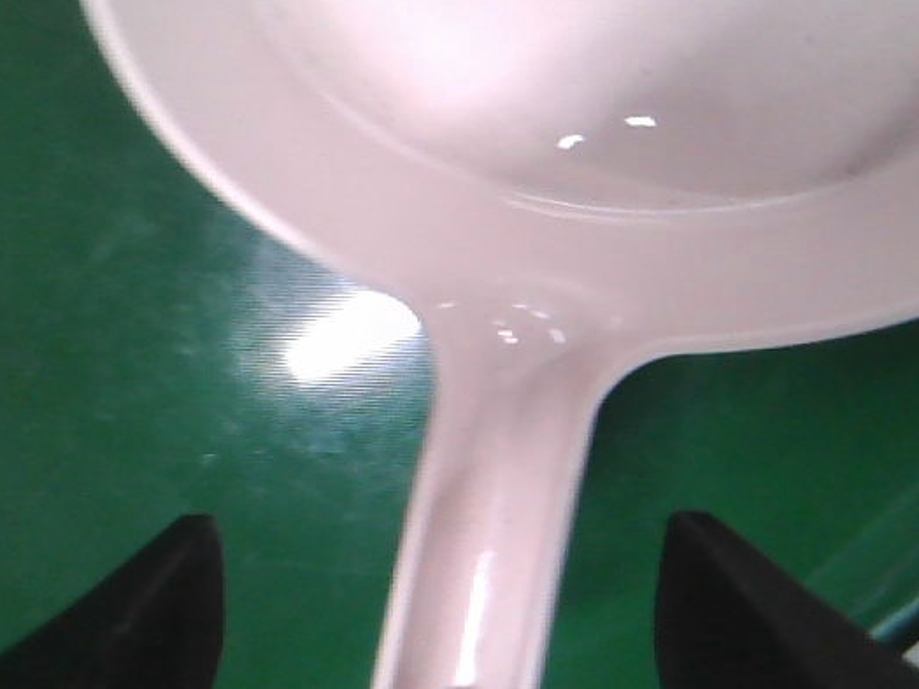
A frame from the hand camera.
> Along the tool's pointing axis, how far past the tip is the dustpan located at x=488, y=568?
30 mm ahead.
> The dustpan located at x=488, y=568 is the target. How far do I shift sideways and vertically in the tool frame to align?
Go 8 mm right and 21 mm down.
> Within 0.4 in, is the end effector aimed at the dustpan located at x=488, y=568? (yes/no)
no
